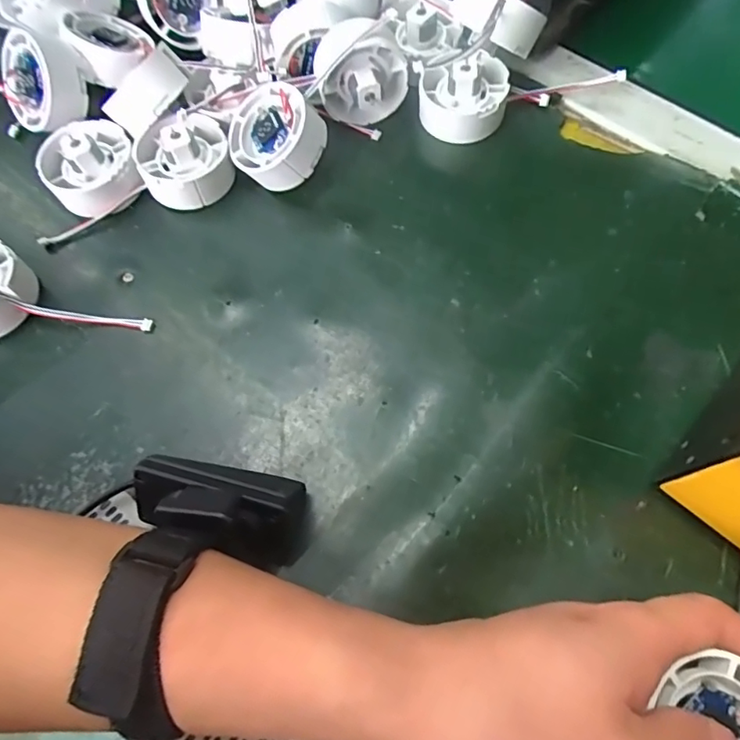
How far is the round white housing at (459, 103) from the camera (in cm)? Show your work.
Opposite edges: (472, 54), (471, 144)
Physical size ≈ 5.5 cm
Apparent size = √((472 - 471)² + (144 - 54)²) = 90 px
Focal length ≈ 540 px
Depth = focal length × physical size / apparent size = 540 × 5.5 / 90 = 33.0 cm
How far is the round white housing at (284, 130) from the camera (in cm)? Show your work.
Opposite edges: (300, 92), (241, 171)
Physical size ≈ 5.8 cm
Apparent size = √((300 - 241)² + (171 - 92)²) = 99 px
Depth = focal length × physical size / apparent size = 540 × 5.8 / 99 = 31.6 cm
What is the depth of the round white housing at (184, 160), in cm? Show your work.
Opposite edges: (134, 160), (231, 160)
Physical size ≈ 5.9 cm
Apparent size = 231 - 134 = 97 px
Depth = focal length × physical size / apparent size = 540 × 5.9 / 97 = 32.8 cm
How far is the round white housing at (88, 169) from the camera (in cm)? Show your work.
Opposite edges: (49, 190), (129, 138)
Physical size ≈ 5.8 cm
Apparent size = √((129 - 49)² + (190 - 138)²) = 95 px
Depth = focal length × physical size / apparent size = 540 × 5.8 / 95 = 33.0 cm
